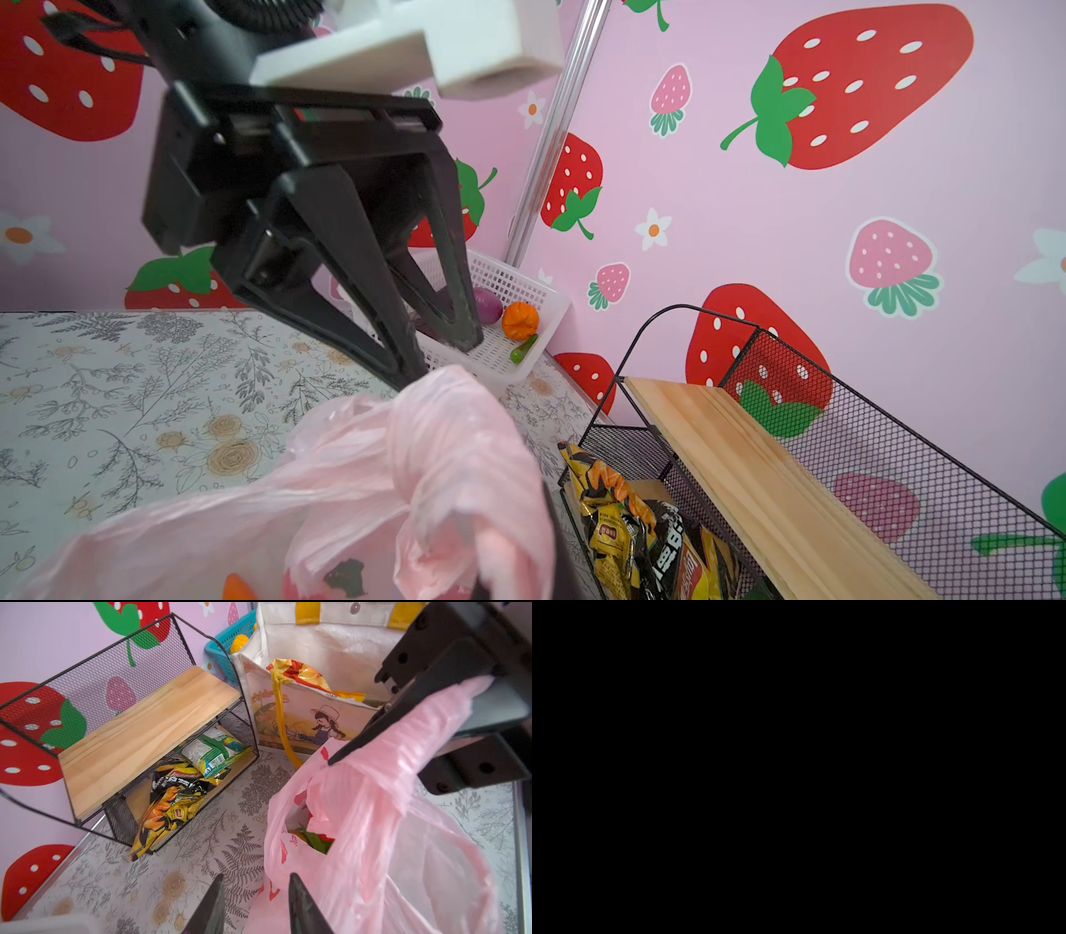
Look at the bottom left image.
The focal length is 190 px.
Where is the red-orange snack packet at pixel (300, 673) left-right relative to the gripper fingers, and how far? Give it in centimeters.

Right by 7.7 cm

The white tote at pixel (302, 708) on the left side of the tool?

No

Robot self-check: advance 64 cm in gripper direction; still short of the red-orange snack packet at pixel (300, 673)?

No

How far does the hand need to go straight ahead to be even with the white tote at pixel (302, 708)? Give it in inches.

Approx. 9.9 in

